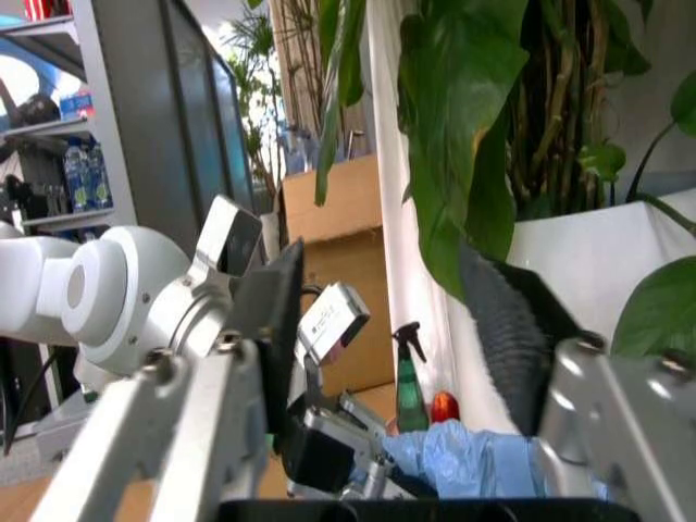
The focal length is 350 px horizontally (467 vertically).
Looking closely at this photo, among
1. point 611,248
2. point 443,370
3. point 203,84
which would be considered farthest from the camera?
point 203,84

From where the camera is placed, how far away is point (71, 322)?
267mm

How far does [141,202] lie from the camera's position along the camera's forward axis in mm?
1165

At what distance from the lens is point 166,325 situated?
0.266 metres

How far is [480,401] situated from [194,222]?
154.7 cm

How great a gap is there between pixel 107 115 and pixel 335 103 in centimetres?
94.5

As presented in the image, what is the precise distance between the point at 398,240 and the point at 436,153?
58.5 cm

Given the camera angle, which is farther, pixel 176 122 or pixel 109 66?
pixel 176 122

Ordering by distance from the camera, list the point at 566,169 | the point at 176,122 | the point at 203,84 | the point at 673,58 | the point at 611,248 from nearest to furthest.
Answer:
the point at 611,248
the point at 566,169
the point at 673,58
the point at 176,122
the point at 203,84

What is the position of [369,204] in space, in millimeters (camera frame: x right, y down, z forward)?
(73, -131, 1050)

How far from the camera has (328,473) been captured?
0.224m

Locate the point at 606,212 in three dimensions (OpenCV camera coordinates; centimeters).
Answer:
(26.2, -3.8, 34.7)

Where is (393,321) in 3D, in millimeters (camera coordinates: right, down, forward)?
(132, 118, 963)

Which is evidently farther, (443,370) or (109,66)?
(109,66)

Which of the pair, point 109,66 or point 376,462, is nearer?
point 376,462

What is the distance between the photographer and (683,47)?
0.525m

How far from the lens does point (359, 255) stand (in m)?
1.107

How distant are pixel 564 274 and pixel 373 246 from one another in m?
0.744

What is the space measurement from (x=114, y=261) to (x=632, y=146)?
0.738 metres

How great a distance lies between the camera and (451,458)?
0.231 meters

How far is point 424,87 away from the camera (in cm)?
38.8

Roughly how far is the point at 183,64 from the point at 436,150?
1.893 meters

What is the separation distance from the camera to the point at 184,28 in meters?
1.953
